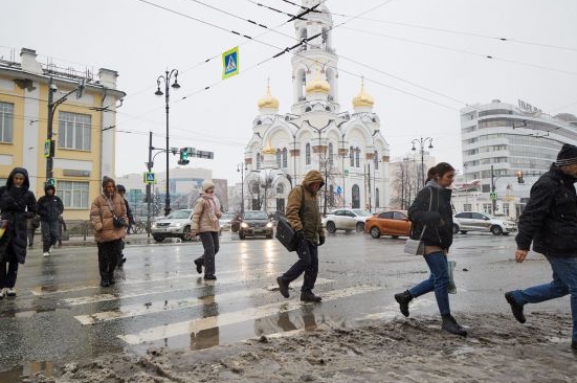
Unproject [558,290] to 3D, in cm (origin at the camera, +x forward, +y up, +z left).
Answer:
(454, -101, -276)

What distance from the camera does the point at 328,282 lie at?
320 inches

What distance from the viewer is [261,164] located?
6985 centimetres

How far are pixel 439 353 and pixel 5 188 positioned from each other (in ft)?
21.9

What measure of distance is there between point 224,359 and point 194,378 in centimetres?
48

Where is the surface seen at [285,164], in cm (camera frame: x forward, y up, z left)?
(6796, 414, 49)

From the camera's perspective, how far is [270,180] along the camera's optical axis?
62806 millimetres

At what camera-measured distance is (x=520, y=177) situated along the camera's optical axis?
143ft

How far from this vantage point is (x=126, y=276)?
8781mm

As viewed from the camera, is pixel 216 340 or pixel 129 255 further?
pixel 129 255

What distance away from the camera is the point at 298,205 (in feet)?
20.5

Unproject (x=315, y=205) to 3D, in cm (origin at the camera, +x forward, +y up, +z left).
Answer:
(642, -21, -40)

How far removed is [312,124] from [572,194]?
200ft

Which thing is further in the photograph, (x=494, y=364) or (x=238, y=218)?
(x=238, y=218)

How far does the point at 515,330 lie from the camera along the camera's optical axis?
192 inches

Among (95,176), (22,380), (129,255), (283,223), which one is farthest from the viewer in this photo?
(95,176)

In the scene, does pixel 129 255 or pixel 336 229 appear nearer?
pixel 129 255

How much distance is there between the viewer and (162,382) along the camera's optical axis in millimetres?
3297

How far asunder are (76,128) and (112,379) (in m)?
29.6

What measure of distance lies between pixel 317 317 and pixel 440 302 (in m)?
1.46

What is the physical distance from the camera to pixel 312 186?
250 inches

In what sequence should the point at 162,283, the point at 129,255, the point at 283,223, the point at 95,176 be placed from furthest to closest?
the point at 95,176
the point at 129,255
the point at 162,283
the point at 283,223

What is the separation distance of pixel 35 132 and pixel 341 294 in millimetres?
27404
